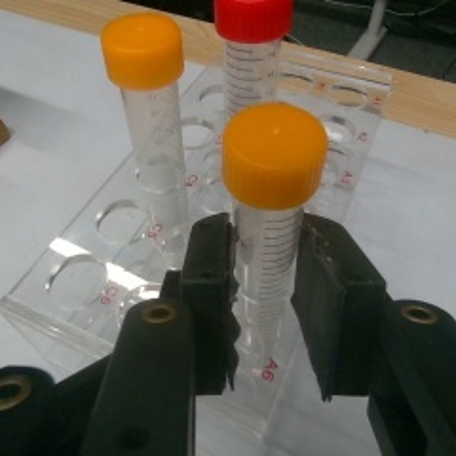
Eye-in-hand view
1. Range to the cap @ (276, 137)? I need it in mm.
The cap @ (276, 137) sits about 66 mm away.
